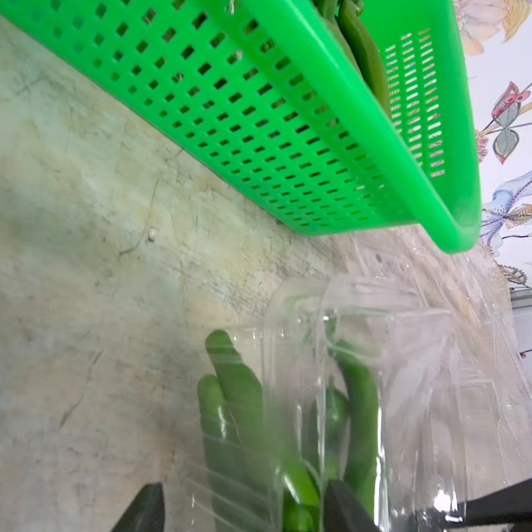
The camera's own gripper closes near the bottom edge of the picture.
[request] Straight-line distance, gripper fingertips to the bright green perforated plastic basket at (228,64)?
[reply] 5.2 inches.
